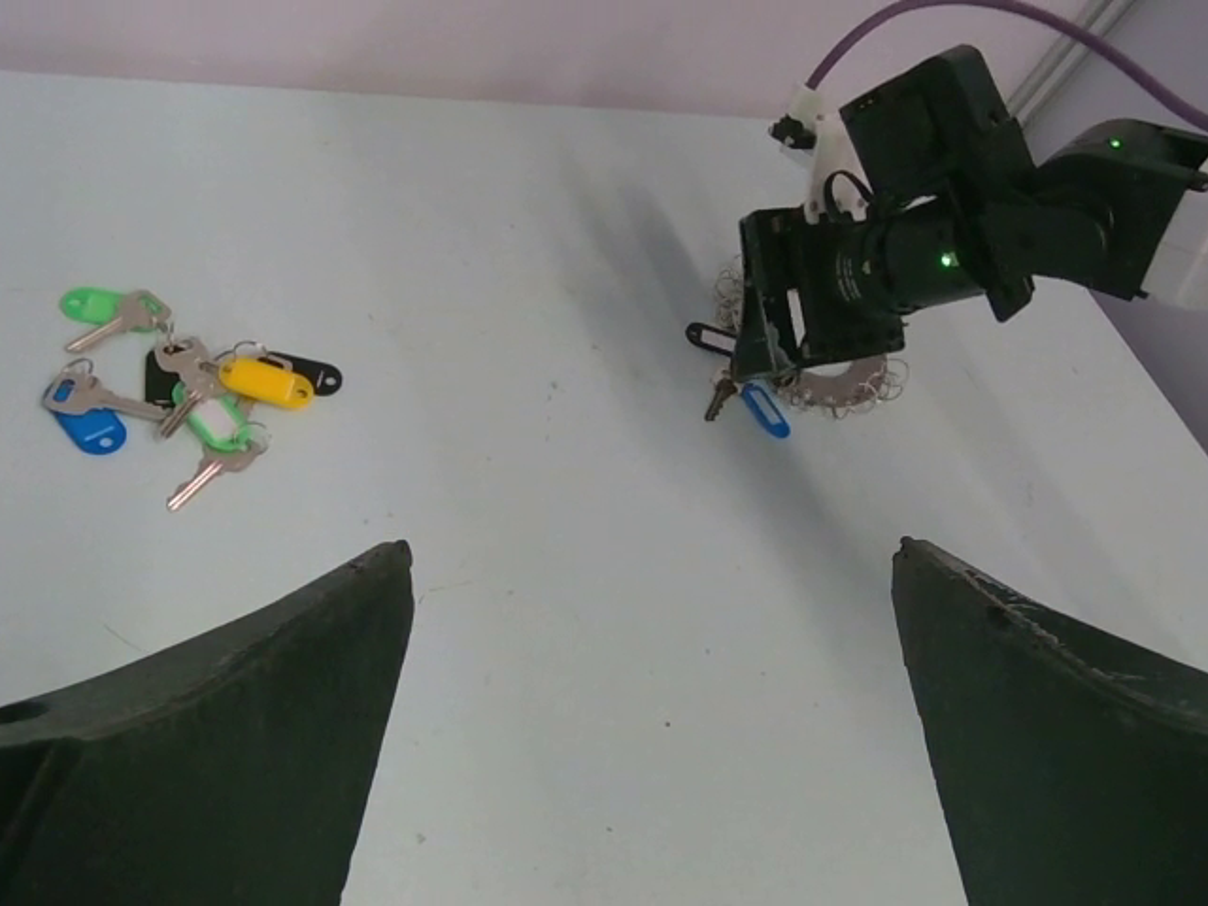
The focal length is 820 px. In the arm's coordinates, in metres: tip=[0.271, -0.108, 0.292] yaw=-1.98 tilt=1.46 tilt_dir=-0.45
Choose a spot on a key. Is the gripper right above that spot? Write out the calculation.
Key: pixel (140, 310)
Spot straight below the gripper: (441, 818)
Offset right in the picture ≈ -0.201 m
Offset up in the picture ≈ 0.244 m
Picture right, in the arm's axes = (cos(yaw), sin(yaw)) = (cos(-1.98), sin(-1.98)) = (-0.398, -0.917)
Picture up, in the arm's axes = (-sin(yaw), cos(yaw)) = (0.917, -0.398)
Move = offset right * picture right + offset up * picture up = -0.201 * (-0.398, -0.917) + 0.244 * (0.917, -0.398) = (0.304, 0.087) m
Goal = tip + move = (0.271, -0.108) + (0.304, 0.087) = (0.575, -0.021) m
Distance to move = sqrt(0.304^2 + 0.087^2) = 0.316 m
Lined up (within 0.02 m)? 0.316 >= 0.02, so no
